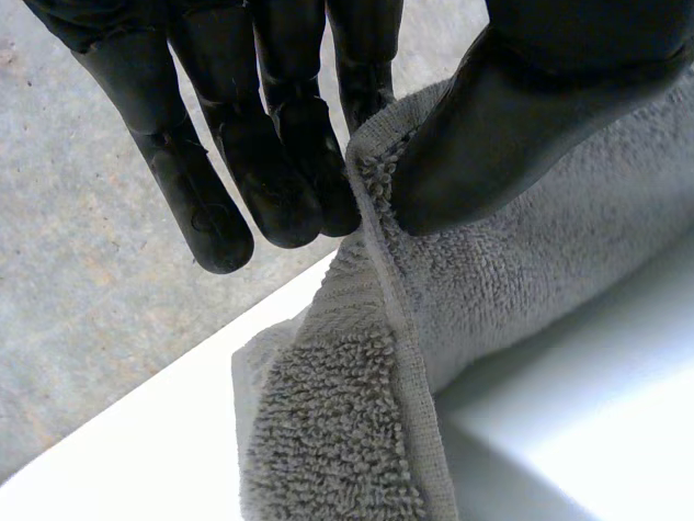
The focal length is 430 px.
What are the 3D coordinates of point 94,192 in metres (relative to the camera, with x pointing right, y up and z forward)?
(-0.315, 0.085, 0.536)

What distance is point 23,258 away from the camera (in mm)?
514

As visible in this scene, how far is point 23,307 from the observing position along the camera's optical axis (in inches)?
20.37

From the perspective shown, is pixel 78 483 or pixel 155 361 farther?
pixel 155 361

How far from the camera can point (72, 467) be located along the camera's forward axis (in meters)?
0.45

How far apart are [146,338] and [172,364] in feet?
0.16

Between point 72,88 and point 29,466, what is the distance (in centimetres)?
46.2

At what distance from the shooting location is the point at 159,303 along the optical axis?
1.879 ft

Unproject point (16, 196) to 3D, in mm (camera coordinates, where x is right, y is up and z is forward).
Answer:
(-390, 75, 507)

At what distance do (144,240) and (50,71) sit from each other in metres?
0.22

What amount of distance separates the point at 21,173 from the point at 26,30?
16.6 cm

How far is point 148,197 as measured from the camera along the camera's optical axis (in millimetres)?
559

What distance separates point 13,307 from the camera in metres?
0.51

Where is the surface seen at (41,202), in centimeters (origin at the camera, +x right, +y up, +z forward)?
(-36.9, 7.0, 51.6)

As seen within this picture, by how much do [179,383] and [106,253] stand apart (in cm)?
19.2

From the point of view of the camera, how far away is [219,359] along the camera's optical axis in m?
0.51

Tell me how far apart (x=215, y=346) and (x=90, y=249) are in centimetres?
19.7

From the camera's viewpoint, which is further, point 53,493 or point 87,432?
point 87,432

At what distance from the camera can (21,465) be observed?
20.64 inches

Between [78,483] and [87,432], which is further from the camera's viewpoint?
[87,432]

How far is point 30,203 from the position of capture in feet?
1.68
